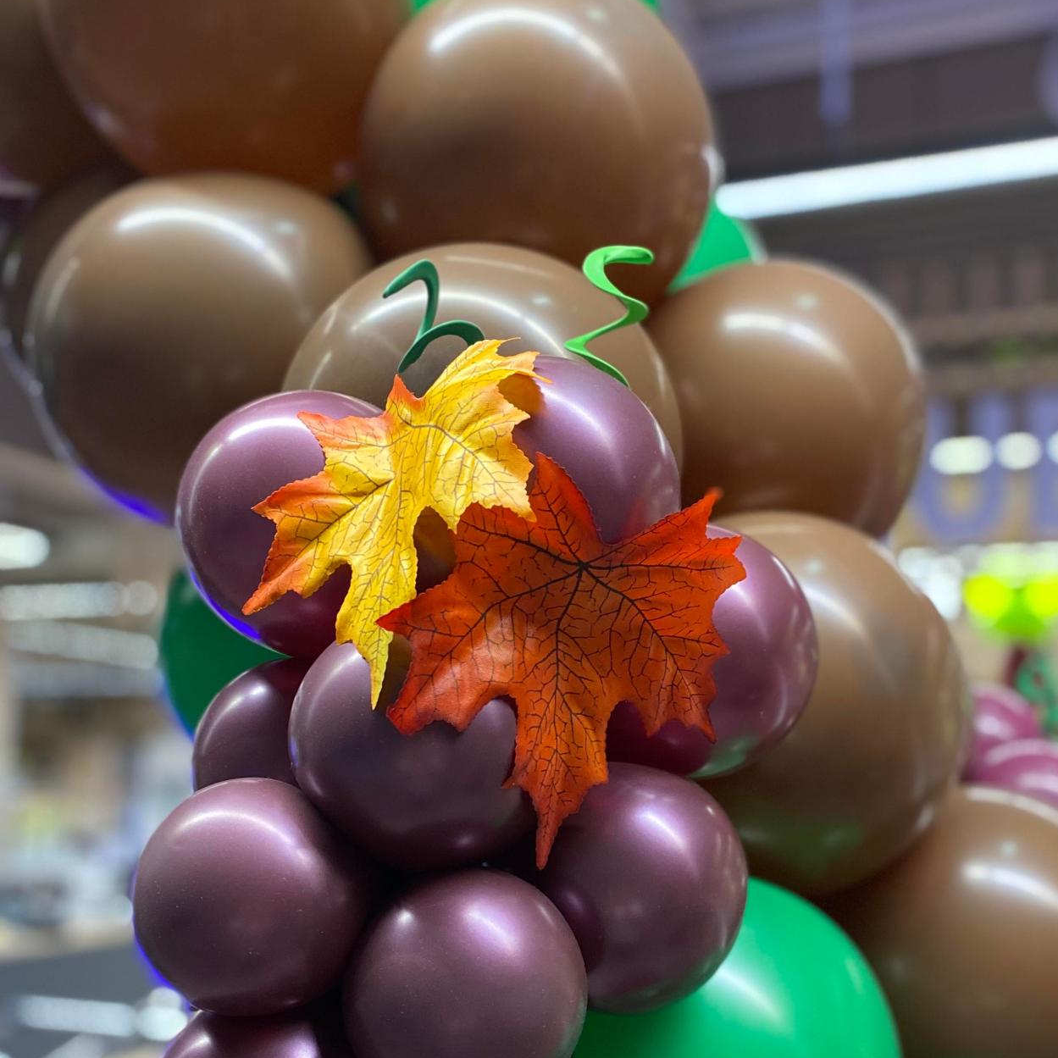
What distance separates the spot at (488, 639) from the brown balloon located at (484, 302)? No need to be exact. Use a full sentence.
=> The distance from the spot at (488, 639) to the brown balloon located at (484, 302) is 0.27 meters.
Guess how far the brown balloon located at (484, 302) is from the lens. No need to be exact. Use a full sentence.
=> Measured from the camera, the brown balloon located at (484, 302) is 1.09 meters away.
How far away does the artificial maple leaf located at (568, 634) sit from the point where this was shot? No need to be exact. Use a full sentence.
=> The estimated depth of the artificial maple leaf located at (568, 634) from the camera is 0.91 meters.
How much distance lies between the green curly ribbon located at (625, 299) and the purple balloon located at (249, 536), point to point? No need to be exact. Use a full sentence.
=> The distance of the green curly ribbon located at (625, 299) from the purple balloon located at (249, 536) is about 0.22 meters.
Determine the distance from the spot at (264, 307) to the artificial maple leaf located at (568, 634). No need to be exact. Use a full sentence.
=> Taking depth into account, the spot at (264, 307) and the artificial maple leaf located at (568, 634) are 0.43 meters apart.
For this image, determine the depth of the spot at (488, 639). No need to be exact. Use a full sentence.
=> The distance between the camera and the spot at (488, 639) comes out to 0.89 meters.
What's the range from the camera to the purple balloon located at (249, 536)? No need to be exact. Use a full sentence.
=> The purple balloon located at (249, 536) lies at roughly 0.95 meters from the camera.
